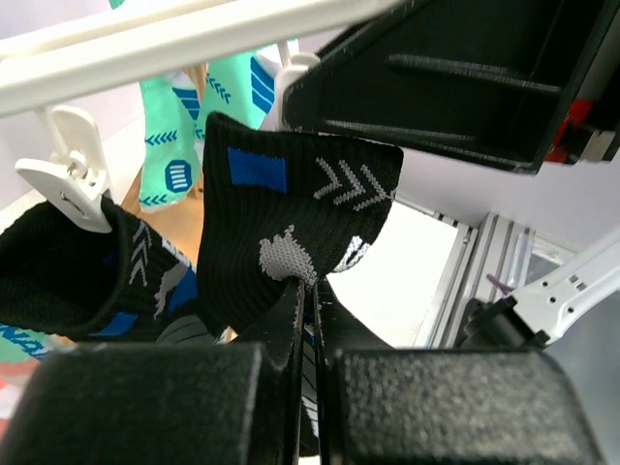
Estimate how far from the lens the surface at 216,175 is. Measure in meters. Approx. 0.152 m.
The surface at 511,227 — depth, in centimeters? Approx. 70.9 cm.
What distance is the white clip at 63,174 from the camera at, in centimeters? Approx. 13.1 cm.
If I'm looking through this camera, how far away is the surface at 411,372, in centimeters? Approx. 3.3 cm.
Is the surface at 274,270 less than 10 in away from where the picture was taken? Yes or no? Yes.
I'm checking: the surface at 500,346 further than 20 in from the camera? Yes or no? No.
